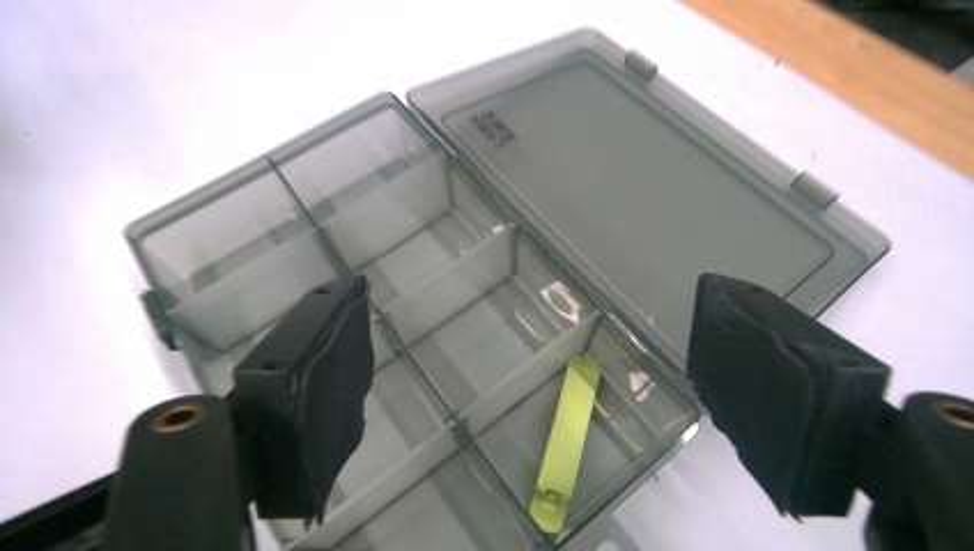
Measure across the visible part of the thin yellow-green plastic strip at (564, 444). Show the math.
Actual size ≈ 1.4 cm
Edges: (546, 440), (584, 450)
Size in pixels = √((584 − 546)² + (450 − 440)²) = 39 px
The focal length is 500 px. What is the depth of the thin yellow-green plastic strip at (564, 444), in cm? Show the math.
Distance from the camera = focal length × actual size ÷ size in pixels = 500 × 1.4 ÷ 39 = 17.9 cm
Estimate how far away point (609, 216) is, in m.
0.242
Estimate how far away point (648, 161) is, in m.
0.259
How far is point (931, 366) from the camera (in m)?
0.208
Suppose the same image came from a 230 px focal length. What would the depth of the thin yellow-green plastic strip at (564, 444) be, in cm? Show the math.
Distance from the camera = focal length × actual size ÷ size in pixels = 230 × 1.4 ÷ 39 = 8.3 cm
